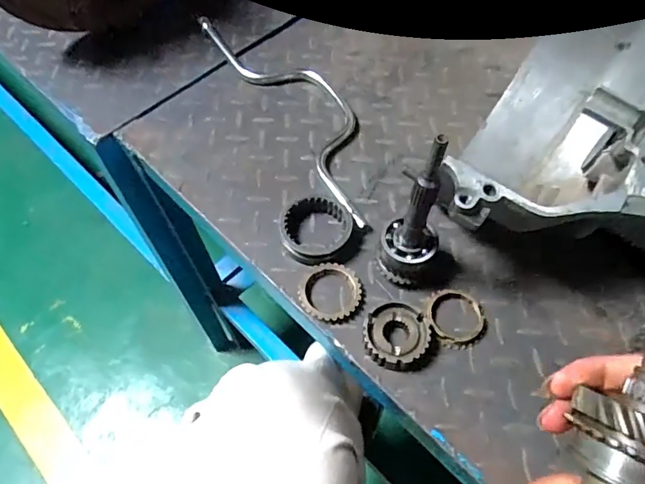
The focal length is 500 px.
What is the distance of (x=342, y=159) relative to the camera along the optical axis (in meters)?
0.545

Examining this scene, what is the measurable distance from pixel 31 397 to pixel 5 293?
0.926ft

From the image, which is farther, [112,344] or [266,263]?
[112,344]

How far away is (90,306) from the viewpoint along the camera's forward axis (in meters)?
1.194

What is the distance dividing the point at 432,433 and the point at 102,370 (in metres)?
0.959

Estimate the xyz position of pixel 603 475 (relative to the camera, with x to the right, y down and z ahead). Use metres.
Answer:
(0.122, 0.102, 0.218)

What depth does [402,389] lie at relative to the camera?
0.421 m

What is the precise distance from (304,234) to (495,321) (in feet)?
0.647

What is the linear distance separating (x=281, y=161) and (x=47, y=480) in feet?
3.064

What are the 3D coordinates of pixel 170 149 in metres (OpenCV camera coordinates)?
(-0.169, -0.103, 0.557)

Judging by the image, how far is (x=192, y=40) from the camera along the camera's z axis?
660mm

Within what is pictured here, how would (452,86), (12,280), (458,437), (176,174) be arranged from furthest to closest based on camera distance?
1. (12,280)
2. (452,86)
3. (176,174)
4. (458,437)

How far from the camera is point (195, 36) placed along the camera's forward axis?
2.171 ft

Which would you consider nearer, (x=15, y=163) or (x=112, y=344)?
(x=112, y=344)

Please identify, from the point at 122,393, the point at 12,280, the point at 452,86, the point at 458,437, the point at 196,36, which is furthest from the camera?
the point at 12,280

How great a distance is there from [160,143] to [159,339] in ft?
2.381

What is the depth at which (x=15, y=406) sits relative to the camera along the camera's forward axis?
114.6 centimetres

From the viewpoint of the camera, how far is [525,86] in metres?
0.544

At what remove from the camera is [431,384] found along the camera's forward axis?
0.422 metres

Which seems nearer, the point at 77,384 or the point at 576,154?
the point at 576,154

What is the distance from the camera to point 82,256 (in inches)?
47.94

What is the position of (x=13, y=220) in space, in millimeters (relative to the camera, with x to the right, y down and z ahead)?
(-793, -54, 1280)

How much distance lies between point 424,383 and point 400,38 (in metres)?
0.437
